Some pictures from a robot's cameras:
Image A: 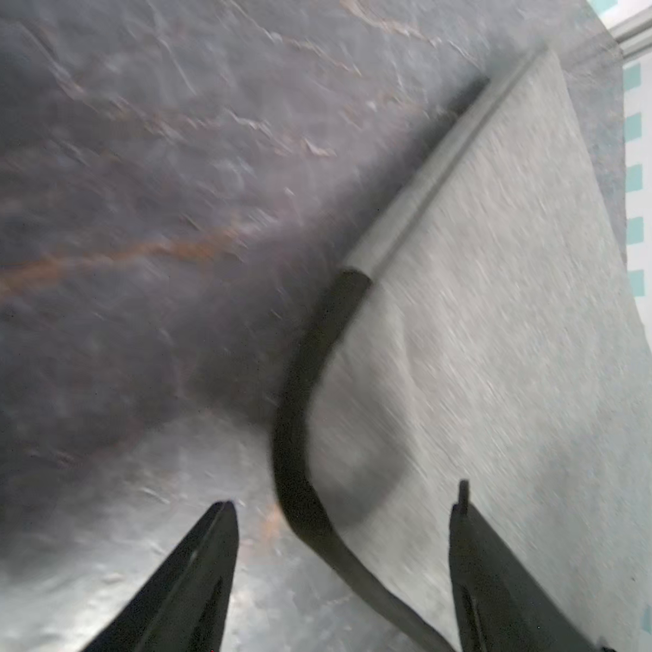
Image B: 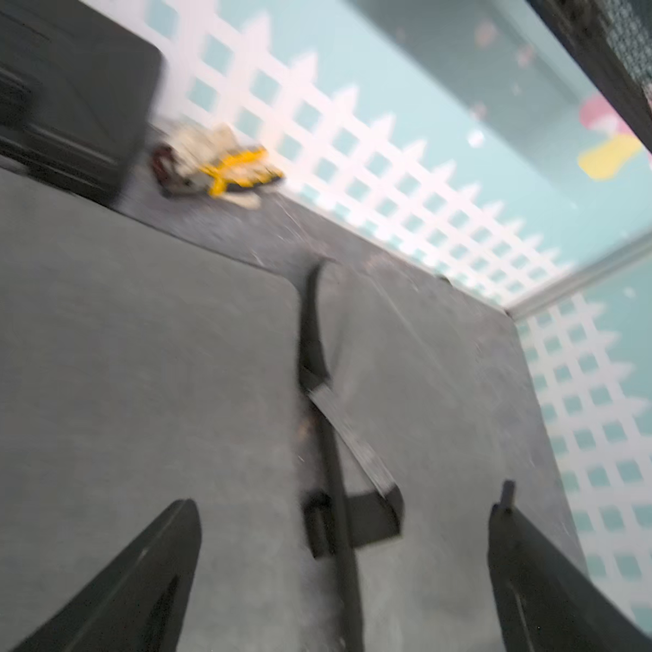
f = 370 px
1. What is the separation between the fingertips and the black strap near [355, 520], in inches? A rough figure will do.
Approx. 10 inches.
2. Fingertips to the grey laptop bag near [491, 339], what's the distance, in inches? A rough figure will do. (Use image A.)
Approx. 4 inches.
